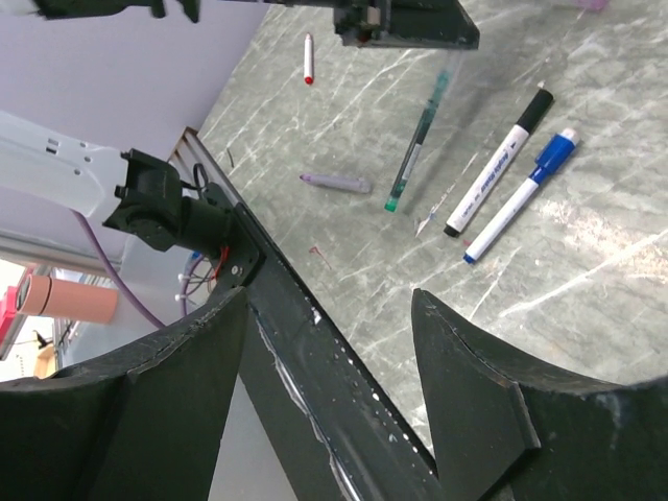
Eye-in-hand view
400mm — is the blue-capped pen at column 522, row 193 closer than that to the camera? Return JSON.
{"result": true}
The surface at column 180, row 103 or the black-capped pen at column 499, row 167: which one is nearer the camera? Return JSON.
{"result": "black-capped pen at column 499, row 167"}
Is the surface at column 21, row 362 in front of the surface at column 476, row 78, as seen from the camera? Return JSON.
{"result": false}
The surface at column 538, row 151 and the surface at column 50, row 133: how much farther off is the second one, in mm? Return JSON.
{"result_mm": 84}
